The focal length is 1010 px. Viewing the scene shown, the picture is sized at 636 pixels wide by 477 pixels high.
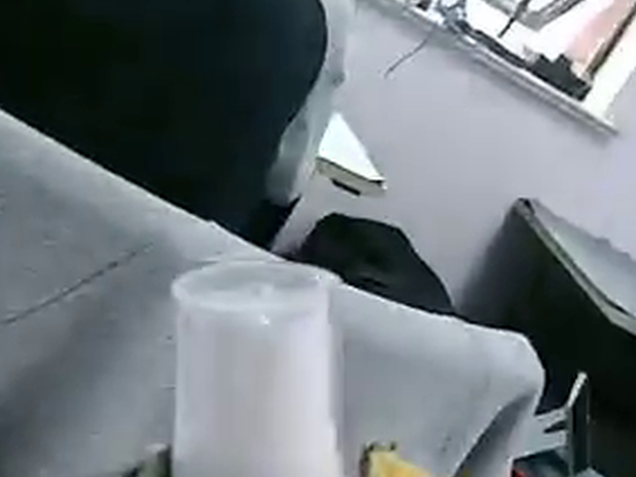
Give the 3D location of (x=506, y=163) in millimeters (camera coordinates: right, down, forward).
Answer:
(477, -190, 2592)

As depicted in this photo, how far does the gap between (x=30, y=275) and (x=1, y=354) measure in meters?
0.049

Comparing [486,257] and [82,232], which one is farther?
[486,257]

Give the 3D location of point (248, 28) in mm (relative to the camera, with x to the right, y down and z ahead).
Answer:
(-59, -178, 866)

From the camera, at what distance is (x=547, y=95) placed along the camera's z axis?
2.557 metres

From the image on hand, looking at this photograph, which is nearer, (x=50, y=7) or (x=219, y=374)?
(x=219, y=374)

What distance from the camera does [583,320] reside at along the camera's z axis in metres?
2.190

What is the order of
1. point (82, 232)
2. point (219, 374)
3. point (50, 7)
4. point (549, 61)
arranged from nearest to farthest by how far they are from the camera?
point (219, 374), point (82, 232), point (50, 7), point (549, 61)

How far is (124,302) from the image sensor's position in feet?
1.735

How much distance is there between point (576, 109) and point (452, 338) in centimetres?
207.5

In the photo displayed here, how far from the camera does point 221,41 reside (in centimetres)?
85.8

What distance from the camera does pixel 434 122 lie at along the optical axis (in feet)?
8.299

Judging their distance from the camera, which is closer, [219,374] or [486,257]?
[219,374]

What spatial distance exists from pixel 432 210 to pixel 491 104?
298 mm

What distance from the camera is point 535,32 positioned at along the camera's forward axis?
2.525m

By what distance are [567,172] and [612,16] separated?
0.393 m

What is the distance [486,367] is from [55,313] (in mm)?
264

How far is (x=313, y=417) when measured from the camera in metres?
0.110

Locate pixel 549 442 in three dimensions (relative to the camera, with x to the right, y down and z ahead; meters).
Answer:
(0.433, 0.381, 1.908)

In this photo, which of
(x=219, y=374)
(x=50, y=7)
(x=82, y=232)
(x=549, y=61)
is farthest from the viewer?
(x=549, y=61)

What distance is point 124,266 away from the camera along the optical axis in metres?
0.522

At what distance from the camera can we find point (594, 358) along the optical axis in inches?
84.08

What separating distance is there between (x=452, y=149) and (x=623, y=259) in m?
0.530
